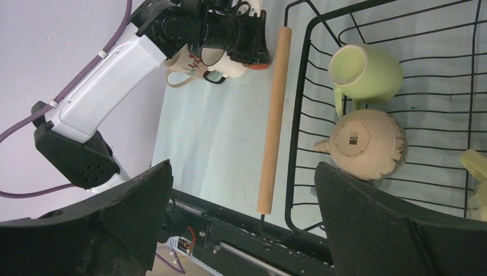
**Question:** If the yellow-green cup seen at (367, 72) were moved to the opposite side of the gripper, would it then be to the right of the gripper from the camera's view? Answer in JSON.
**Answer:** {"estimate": "no"}

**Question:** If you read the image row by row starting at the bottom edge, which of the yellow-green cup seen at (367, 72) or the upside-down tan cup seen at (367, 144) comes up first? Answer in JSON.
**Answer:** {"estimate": "the upside-down tan cup"}

